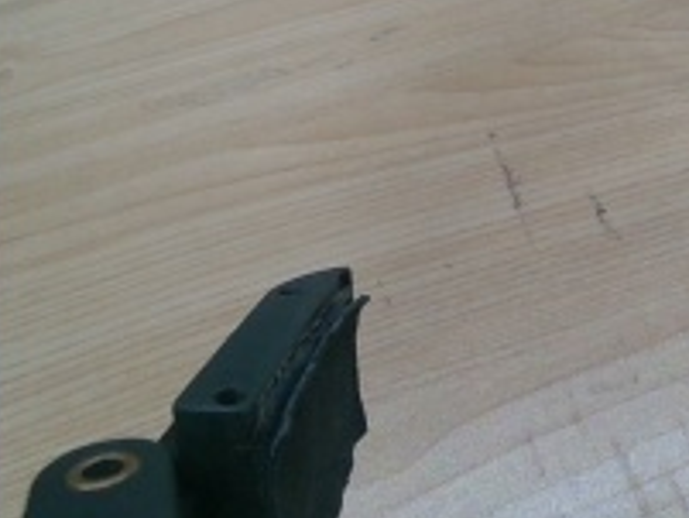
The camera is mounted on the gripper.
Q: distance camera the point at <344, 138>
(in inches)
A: 9.2 in
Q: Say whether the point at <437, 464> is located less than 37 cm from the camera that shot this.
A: yes
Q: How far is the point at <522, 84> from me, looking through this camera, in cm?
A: 22.9 cm
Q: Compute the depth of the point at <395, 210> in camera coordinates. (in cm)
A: 21.6 cm
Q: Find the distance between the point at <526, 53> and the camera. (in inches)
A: 9.3 in
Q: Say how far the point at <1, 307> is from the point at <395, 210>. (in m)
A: 0.113 m
